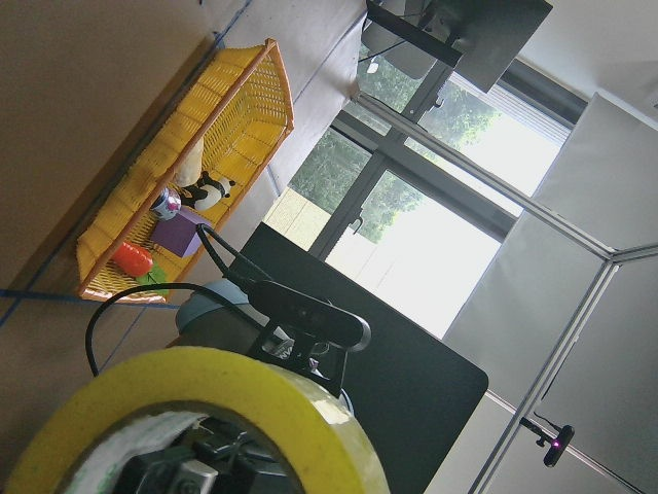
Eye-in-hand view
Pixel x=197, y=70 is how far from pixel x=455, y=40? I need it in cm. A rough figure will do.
88
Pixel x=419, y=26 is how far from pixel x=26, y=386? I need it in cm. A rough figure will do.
120
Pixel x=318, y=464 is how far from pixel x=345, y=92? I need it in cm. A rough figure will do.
132
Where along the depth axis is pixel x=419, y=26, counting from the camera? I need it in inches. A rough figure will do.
50
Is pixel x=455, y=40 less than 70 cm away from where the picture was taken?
no
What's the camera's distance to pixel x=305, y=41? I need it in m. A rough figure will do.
0.89
